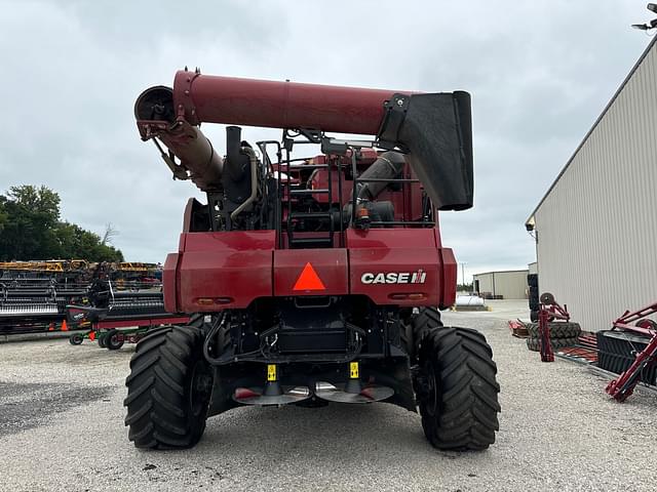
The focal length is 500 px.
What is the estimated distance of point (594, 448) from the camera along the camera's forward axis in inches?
175

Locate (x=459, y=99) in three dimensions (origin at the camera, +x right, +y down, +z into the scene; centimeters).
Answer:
(102, -113, 388)

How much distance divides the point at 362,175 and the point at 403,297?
1.53 meters

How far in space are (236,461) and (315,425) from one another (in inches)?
47.7

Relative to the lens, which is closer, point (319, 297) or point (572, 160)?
point (319, 297)

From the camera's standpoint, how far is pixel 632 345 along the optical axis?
710 centimetres

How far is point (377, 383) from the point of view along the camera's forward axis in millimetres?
4309

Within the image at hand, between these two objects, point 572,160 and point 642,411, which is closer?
point 642,411

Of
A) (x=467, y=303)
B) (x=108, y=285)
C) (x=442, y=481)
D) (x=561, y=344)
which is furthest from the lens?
(x=467, y=303)

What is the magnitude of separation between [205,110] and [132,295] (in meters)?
12.9

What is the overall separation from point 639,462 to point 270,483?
296cm

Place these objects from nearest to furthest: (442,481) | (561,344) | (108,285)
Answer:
1. (442,481)
2. (561,344)
3. (108,285)

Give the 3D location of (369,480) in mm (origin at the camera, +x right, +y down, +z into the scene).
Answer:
(299, 1729, 3691)

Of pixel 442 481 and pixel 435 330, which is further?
pixel 435 330

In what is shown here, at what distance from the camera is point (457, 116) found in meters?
3.88

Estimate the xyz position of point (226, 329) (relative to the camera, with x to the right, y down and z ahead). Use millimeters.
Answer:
(-983, 805, 4820)

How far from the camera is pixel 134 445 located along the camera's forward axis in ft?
14.6

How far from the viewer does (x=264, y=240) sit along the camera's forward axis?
417 centimetres

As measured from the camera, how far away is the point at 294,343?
4215mm

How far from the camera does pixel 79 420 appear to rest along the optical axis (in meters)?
5.81

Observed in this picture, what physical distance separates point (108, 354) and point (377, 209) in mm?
10785

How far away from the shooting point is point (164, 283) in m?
4.08

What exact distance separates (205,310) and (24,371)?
830cm
